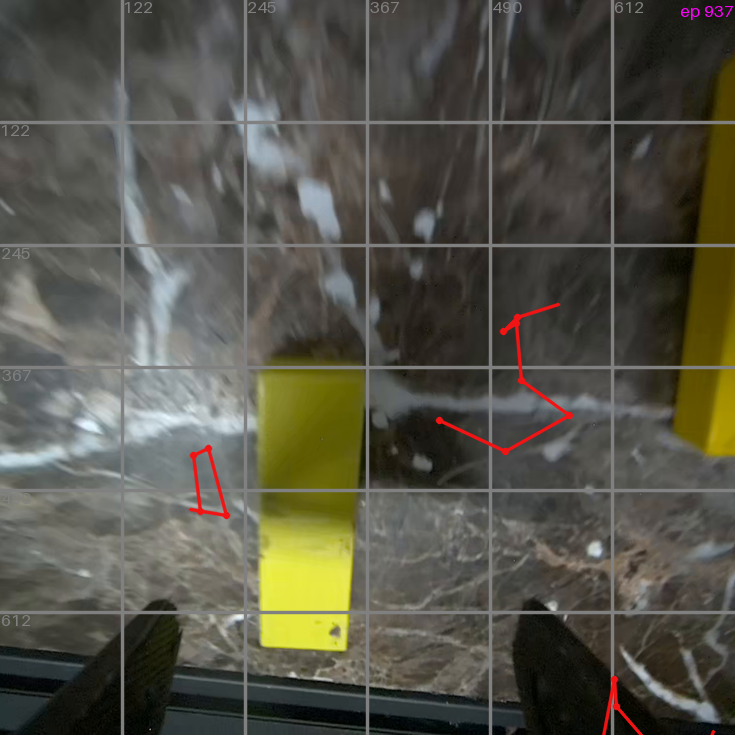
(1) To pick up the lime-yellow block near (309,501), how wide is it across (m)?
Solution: 0.028 meters
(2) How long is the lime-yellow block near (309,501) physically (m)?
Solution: 0.090 meters
